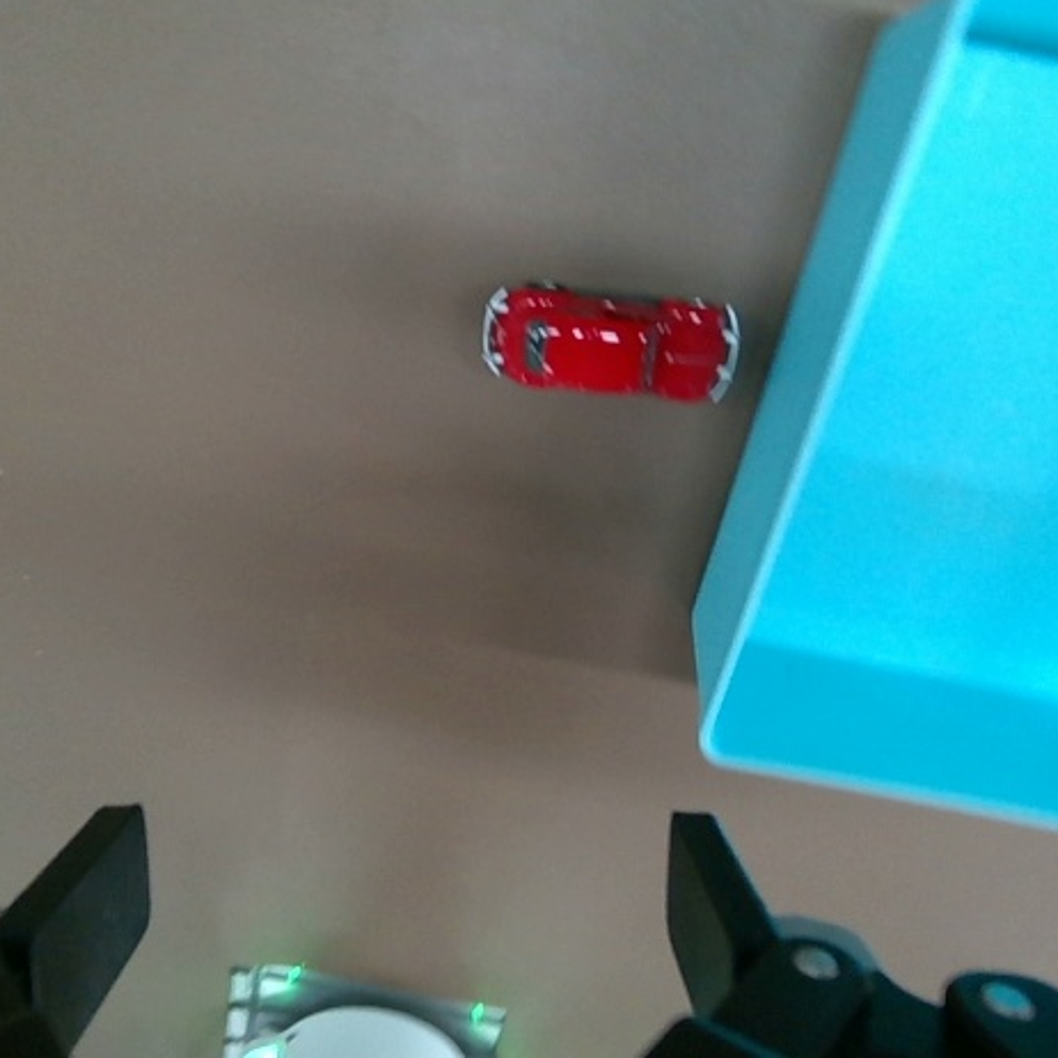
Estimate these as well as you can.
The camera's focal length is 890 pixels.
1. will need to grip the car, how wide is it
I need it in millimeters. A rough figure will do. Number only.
44
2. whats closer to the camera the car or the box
car
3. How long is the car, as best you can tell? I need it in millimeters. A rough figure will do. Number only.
117
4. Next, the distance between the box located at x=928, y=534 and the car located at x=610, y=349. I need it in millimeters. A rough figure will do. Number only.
203
